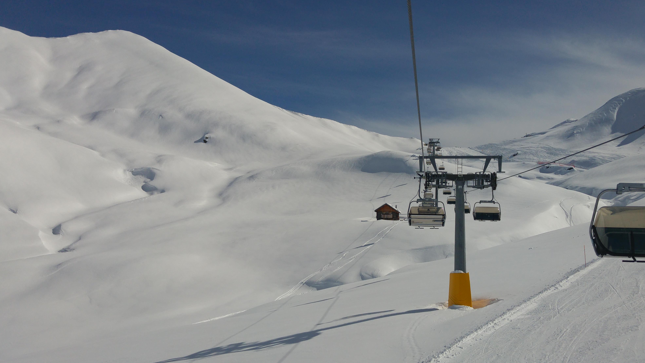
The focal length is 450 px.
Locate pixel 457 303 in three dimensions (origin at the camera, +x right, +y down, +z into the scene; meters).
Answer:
(4.35, 3.94, 14.19)

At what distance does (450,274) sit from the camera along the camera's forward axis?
14946mm

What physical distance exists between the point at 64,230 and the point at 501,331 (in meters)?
53.8

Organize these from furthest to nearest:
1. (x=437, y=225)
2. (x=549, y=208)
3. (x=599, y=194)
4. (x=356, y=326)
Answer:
(x=549, y=208) → (x=437, y=225) → (x=356, y=326) → (x=599, y=194)

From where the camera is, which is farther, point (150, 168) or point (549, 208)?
point (150, 168)

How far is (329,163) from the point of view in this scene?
7950cm

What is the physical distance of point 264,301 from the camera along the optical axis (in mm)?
28438

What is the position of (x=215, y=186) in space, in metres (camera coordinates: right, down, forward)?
(-17.53, 0.81, 77.34)

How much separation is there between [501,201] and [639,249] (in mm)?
50348

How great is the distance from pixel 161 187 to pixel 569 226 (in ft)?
191

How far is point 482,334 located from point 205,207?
2279 inches

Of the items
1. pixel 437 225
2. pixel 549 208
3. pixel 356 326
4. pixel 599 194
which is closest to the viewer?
pixel 599 194

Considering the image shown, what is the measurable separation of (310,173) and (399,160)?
15.2m

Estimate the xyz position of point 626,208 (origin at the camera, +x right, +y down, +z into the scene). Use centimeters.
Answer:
(640, 57, 896)

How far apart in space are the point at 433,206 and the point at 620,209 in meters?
7.92

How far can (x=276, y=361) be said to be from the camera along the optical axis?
10.7 metres

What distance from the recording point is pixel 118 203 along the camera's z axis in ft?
223

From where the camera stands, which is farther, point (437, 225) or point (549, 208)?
point (549, 208)

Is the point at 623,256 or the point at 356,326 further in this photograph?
the point at 356,326

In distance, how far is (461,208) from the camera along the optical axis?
14.9 metres

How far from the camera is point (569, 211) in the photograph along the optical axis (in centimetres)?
5500

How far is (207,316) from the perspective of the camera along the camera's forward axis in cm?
2612

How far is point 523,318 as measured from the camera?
11.7 m
